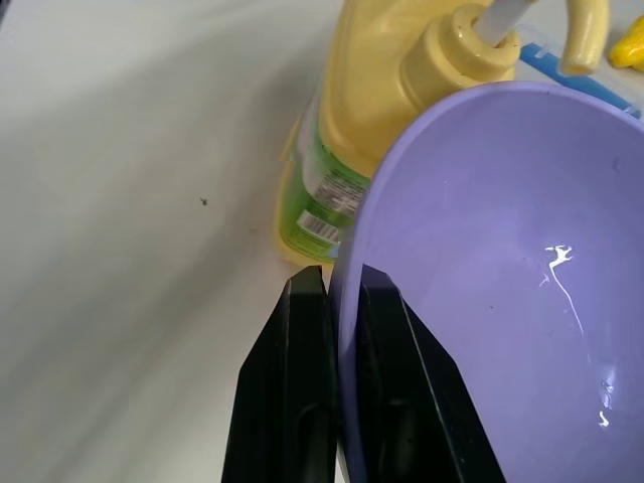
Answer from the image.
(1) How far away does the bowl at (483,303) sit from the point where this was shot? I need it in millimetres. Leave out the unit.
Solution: 134
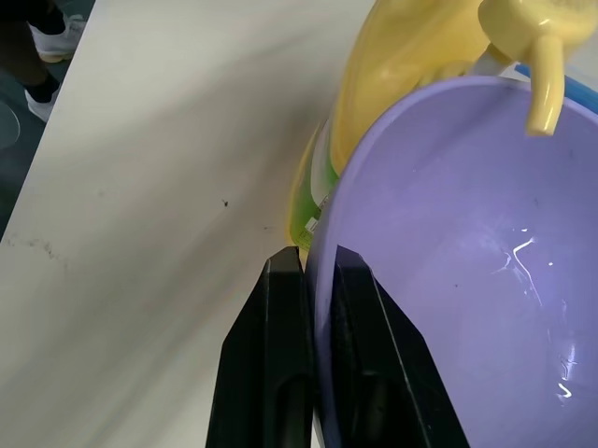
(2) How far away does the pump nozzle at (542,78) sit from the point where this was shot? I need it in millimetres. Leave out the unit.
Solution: 86
